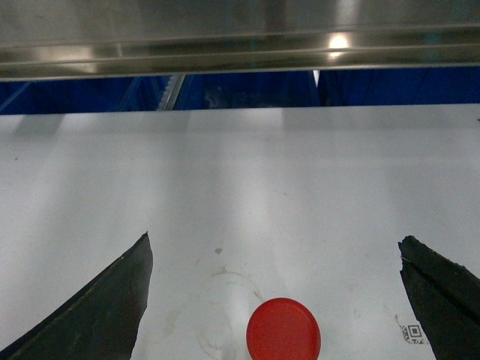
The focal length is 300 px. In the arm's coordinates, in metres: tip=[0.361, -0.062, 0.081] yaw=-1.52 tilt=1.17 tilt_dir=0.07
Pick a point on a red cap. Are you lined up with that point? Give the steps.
Red cap: pixel (283, 328)
Going straight down, the gripper lands at: (272, 311)
Offset right in the image ≈ 0.006 m
Offset up in the image ≈ -0.009 m
Image right, in the arm's axes = (cos(yaw), sin(yaw)) = (cos(-1.52), sin(-1.52)) = (0.051, -0.999)
Image up, in the arm's axes = (-sin(yaw), cos(yaw)) = (0.999, 0.051)
Move = offset right * image right + offset up * image up = 0.006 * (0.051, -0.999) + (-0.009) * (0.999, 0.051) = (-0.009, -0.006) m
Target = tip + move = (0.361, -0.062) + (-0.009, -0.006) = (0.352, -0.068) m
Length of the move = sqrt((-0.009)^2 + (-0.006)^2) = 0.011 m
Lined up (within 0.02 m)? 0.011 < 0.02, so yes
